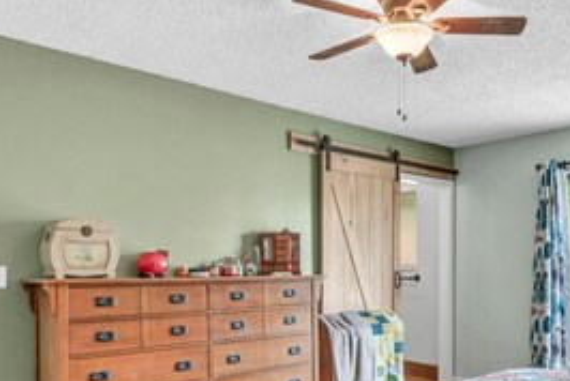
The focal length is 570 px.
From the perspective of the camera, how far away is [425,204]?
610cm

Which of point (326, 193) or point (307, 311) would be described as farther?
point (326, 193)

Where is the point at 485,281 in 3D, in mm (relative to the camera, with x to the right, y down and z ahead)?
(1994, 901, 5361)

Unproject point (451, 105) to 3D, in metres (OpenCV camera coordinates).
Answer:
(1.27, -0.63, 4.29)

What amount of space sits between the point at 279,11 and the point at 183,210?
5.31 feet

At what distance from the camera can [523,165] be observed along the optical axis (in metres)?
5.14

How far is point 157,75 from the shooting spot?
4014 millimetres

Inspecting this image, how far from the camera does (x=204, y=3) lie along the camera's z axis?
289 cm

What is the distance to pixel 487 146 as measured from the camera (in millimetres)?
5507

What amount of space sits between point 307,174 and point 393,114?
84cm

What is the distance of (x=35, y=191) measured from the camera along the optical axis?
3.51 m

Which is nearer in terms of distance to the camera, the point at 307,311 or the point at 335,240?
the point at 307,311

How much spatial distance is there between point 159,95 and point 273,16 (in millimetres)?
1296

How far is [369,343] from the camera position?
427 centimetres

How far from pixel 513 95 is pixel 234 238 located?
2.24m

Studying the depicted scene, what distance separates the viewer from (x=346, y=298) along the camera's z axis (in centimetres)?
477

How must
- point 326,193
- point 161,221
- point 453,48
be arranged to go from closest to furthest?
point 453,48 → point 161,221 → point 326,193

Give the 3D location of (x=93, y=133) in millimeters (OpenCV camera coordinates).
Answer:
(-1105, -308, 3740)

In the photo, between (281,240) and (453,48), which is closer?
(453,48)

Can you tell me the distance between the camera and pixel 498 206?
5.33m

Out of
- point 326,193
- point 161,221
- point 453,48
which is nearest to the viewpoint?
point 453,48

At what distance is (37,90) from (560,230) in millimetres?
3993

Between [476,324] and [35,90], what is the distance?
4.17 metres
